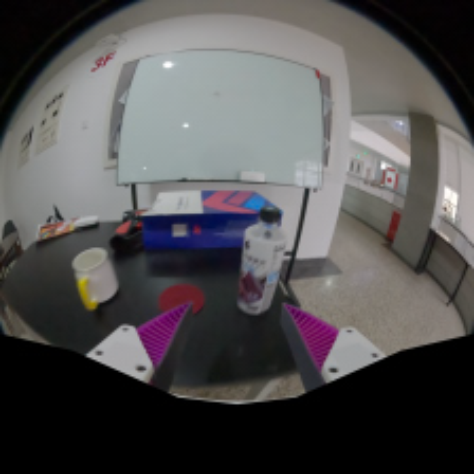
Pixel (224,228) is 6 centimetres above the table.
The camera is 27 centimetres above the table.
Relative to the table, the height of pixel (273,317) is 0 centimetres.
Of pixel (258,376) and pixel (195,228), pixel (258,376) is lower.
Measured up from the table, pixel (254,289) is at 6 centimetres.
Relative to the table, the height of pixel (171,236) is 4 centimetres.
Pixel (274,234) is 16 centimetres above the table.
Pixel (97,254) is 7 centimetres above the table.
